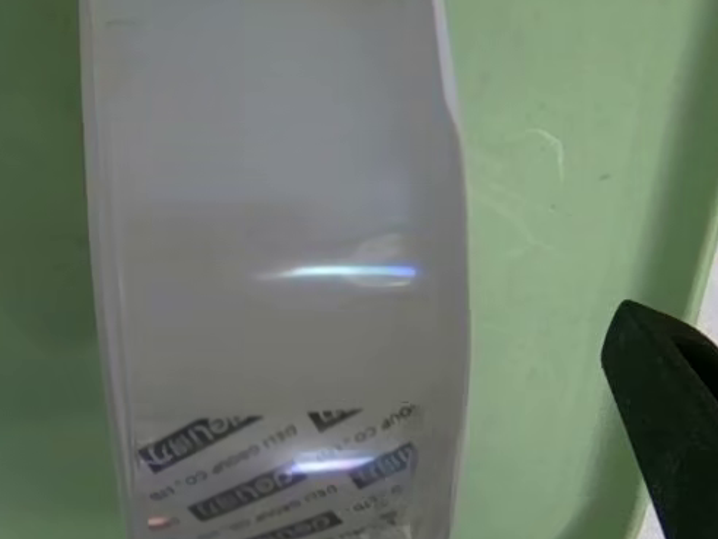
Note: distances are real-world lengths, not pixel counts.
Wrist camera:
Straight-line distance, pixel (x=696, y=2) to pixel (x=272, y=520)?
They're about 13.9 centimeters apart.

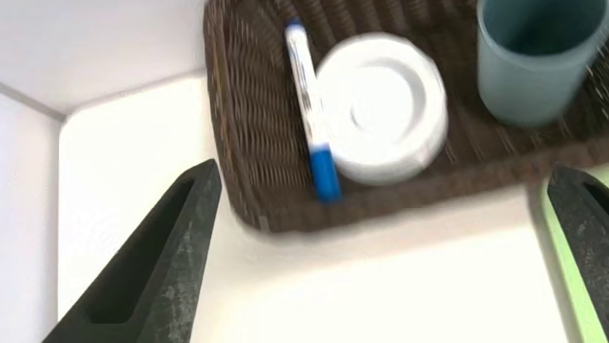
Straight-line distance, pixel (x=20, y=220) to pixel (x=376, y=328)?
They're about 32.3 centimeters apart.

